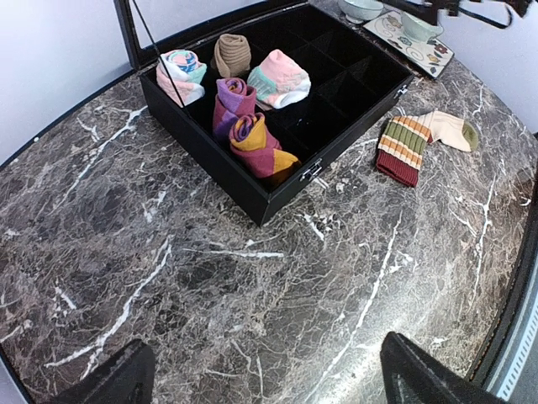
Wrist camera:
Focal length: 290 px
<question>In the picture, is moving to the black divided box @ <359, 82> from the centre a move away from or towards the right edge?
A. towards
B. away from</question>
<answer>A</answer>
<question>If the black divided box @ <359, 82> were knocked straight sideways toward the closer of the photo's left and right edges, which edge would it head for, left or right?
A. left
B. right</question>
<answer>B</answer>
